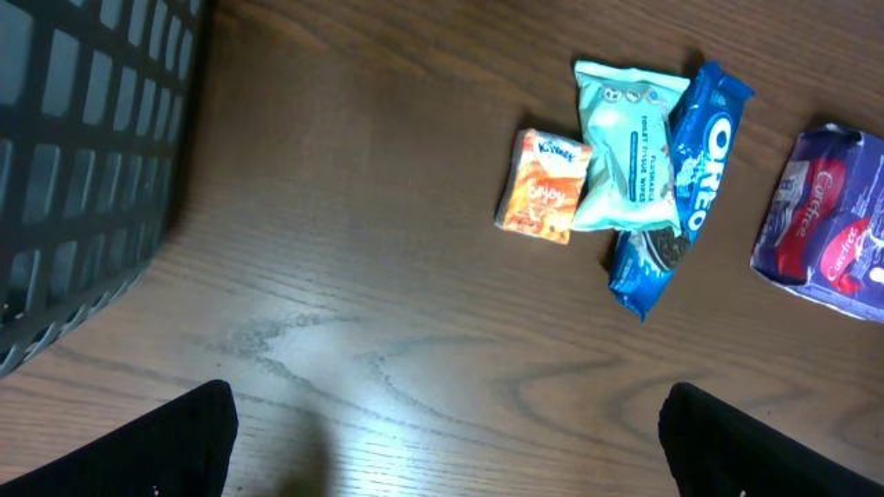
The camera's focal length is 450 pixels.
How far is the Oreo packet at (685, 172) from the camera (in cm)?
33.3
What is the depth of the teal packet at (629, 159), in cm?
32.6
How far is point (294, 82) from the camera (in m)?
0.306
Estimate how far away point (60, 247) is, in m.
0.162
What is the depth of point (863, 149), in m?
0.325
